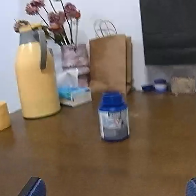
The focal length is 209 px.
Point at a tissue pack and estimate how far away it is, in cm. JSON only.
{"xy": [74, 95], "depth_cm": 74.2}
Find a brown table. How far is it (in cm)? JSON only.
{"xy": [136, 173], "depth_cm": 31.9}
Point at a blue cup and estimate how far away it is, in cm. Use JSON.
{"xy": [113, 122], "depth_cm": 41.9}
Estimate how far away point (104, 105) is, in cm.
42.2
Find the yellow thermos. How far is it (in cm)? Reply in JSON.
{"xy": [35, 77], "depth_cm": 61.0}
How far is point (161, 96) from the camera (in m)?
0.793
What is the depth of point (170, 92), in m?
0.852
